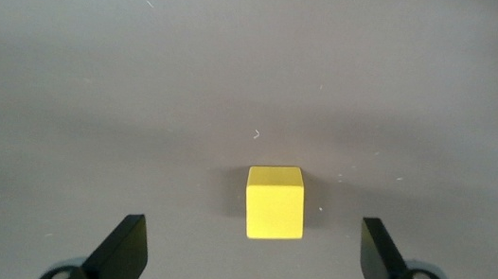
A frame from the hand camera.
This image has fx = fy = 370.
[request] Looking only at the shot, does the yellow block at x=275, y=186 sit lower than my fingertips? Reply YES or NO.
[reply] NO
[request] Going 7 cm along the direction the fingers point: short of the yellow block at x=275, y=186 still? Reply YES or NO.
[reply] YES
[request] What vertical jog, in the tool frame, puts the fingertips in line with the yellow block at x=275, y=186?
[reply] 4.0 cm down
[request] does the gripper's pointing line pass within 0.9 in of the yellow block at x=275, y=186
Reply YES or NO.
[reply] NO
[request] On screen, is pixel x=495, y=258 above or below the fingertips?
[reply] below
